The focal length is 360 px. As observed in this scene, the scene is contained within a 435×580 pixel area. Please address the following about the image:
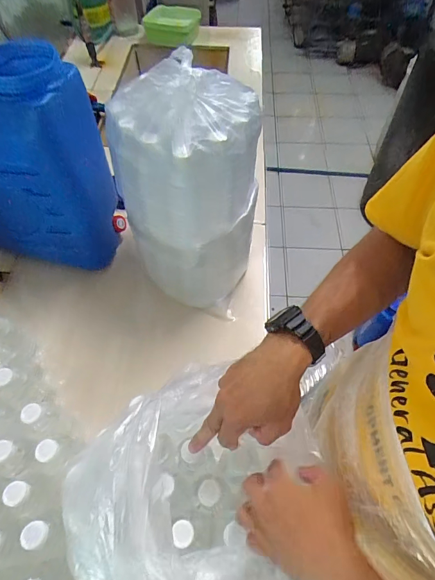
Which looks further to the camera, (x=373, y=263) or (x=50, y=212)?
(x=50, y=212)

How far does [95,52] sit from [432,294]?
1.546m

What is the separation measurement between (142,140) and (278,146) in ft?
7.228

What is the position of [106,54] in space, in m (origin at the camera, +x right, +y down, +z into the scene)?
(-0.437, -0.923, 1.407)

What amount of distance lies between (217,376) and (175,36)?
153.5 centimetres

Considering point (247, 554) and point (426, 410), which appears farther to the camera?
point (247, 554)

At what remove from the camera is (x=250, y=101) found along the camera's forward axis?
58.1 cm

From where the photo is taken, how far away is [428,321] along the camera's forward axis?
0.267 metres

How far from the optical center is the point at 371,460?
0.333 meters

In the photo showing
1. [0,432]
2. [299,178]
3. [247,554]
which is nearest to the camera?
[247,554]

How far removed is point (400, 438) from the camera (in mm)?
288

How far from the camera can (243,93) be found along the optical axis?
57.6 cm

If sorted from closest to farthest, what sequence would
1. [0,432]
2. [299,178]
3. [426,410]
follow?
[426,410] < [0,432] < [299,178]

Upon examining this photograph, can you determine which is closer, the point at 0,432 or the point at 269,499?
the point at 269,499

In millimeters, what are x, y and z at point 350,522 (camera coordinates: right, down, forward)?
(124, 217, 334)

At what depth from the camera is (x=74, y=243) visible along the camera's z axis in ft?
2.553

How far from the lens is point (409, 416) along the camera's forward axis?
0.936ft

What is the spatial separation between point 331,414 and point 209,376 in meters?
0.153

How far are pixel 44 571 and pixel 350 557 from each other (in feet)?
1.358

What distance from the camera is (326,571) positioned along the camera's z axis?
0.312 meters

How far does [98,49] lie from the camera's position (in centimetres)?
137.3

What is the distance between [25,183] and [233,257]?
1.344 ft

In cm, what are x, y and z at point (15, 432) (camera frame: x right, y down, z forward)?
(-29.2, 20.6, 51.8)
